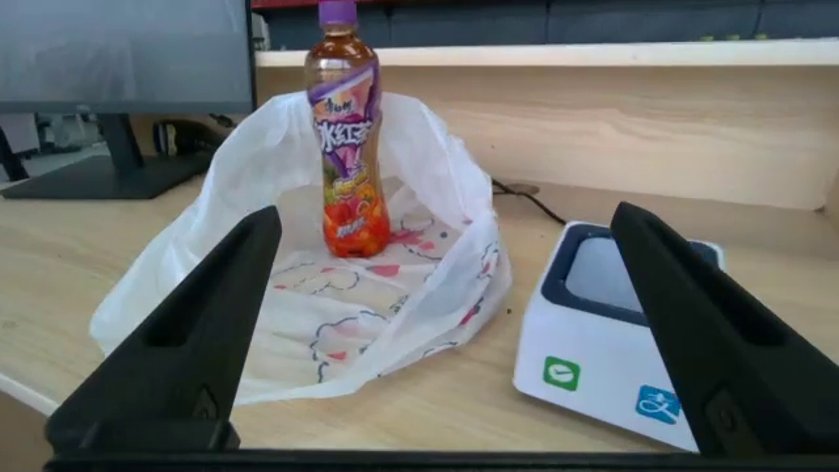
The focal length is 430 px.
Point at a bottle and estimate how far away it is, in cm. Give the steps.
Position in the image: (348, 138)
Edges: (316, 130), (378, 126)
Size in pixels = √((378 - 316)² + (130 - 126)²) = 62 px
True size ≈ 5.6 cm
Depth = focal length · true size / size in pixels = 430 · 5.6 / 62 = 38.8 cm
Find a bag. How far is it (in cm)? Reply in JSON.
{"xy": [328, 328], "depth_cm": 31.8}
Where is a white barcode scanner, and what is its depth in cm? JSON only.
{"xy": [616, 348], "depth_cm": 22.8}
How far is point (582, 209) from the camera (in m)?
0.523
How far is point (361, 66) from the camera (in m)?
0.359
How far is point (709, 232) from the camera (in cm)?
45.6
